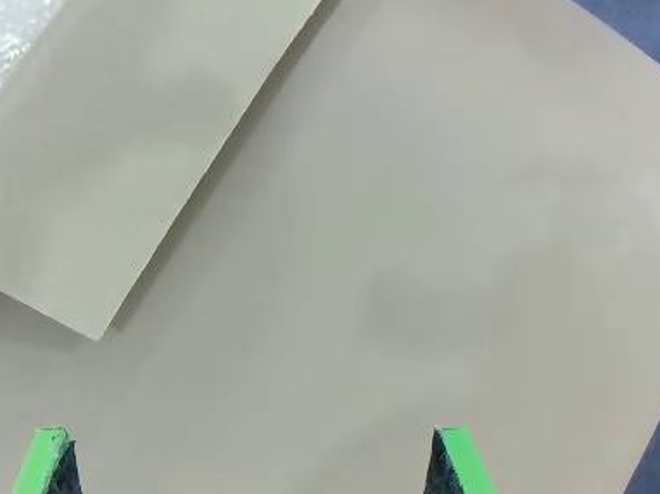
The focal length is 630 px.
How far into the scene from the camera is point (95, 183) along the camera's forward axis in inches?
12.83

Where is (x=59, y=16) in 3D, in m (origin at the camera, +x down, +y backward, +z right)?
(-0.125, -0.298, -0.143)

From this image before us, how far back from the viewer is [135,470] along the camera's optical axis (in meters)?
0.37

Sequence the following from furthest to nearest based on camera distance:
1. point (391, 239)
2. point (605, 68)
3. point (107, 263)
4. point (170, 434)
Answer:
point (605, 68) → point (391, 239) → point (170, 434) → point (107, 263)

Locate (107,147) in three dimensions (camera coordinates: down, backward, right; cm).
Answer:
(-5.6, -32.5, -12.1)

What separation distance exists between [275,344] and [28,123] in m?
0.20

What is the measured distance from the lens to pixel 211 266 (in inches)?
15.55

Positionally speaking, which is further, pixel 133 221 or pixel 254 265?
pixel 254 265

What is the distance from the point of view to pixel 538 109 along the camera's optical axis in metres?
0.44

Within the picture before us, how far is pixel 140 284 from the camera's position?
0.39m

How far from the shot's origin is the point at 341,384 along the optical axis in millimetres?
394

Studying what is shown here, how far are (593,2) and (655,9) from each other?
216 millimetres

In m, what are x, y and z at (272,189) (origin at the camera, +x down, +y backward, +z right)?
(-0.038, -0.407, -0.038)

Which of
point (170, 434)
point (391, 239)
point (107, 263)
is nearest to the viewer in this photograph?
point (107, 263)

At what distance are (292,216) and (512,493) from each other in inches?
9.50

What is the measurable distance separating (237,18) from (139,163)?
0.341 ft

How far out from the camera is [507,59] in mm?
444

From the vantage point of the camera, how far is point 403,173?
1.377 feet

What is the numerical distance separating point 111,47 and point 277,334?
202 mm

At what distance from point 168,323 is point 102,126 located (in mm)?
134

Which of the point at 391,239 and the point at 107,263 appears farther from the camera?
the point at 391,239

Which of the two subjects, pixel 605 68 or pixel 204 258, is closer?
pixel 204 258

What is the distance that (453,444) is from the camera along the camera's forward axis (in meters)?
0.12
